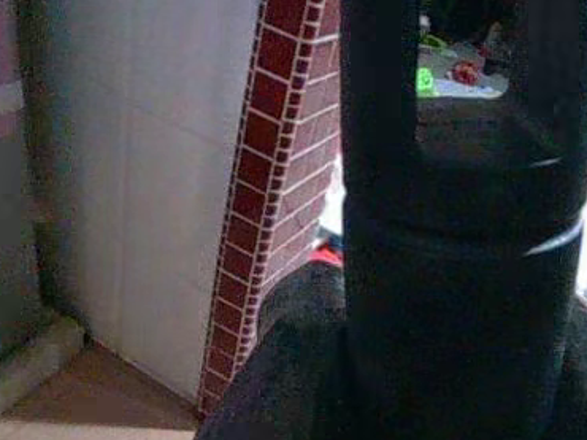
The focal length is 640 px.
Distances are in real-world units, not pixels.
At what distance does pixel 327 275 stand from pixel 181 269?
95.3 cm

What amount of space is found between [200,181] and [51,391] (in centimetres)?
47.7

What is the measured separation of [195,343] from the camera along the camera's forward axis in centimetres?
107.2

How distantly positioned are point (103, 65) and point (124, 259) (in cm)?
31.0

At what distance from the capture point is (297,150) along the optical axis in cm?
82.4

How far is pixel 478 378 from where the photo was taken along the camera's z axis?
0.189ft

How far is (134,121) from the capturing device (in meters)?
0.95

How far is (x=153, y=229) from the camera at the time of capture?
1.02 m

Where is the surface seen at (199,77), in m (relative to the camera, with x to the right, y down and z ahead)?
(-0.116, -0.179, 0.849)

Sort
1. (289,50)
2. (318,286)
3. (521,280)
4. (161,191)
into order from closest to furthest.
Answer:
(521,280) < (318,286) < (289,50) < (161,191)

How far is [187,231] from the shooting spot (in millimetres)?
973

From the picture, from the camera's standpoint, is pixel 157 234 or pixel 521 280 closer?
pixel 521 280

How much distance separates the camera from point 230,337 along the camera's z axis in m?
1.00

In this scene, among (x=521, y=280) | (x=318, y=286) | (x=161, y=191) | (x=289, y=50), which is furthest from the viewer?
(x=161, y=191)

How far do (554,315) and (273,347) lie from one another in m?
0.03

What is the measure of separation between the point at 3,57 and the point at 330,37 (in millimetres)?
395

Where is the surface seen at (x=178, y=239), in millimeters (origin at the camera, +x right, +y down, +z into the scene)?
(-169, 29, 992)

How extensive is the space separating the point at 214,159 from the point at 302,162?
4.79 inches

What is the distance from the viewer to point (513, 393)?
0.06m

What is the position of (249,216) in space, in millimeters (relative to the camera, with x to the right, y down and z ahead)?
(-56, -4, 876)

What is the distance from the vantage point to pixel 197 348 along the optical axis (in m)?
1.08

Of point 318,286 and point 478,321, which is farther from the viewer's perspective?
point 318,286

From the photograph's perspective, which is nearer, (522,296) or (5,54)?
(522,296)
